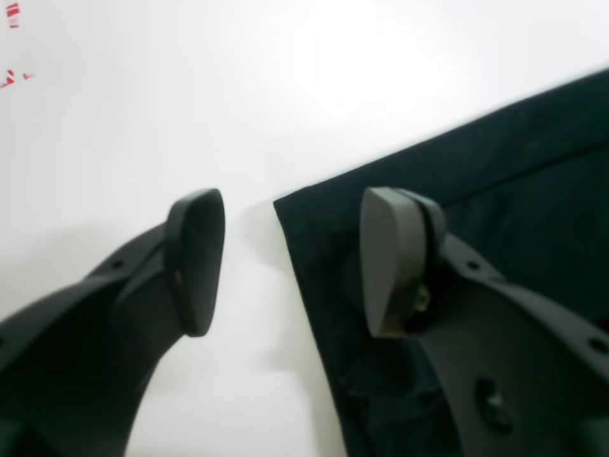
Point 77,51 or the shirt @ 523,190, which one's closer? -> The shirt @ 523,190
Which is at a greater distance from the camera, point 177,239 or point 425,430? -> Point 425,430
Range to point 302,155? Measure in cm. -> 17.9 centimeters
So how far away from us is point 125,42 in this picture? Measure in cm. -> 19.1 centimeters
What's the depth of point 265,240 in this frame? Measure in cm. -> 18.7 centimeters
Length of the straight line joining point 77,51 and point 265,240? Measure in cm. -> 15.4 centimeters
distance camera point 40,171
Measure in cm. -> 20.9 centimeters
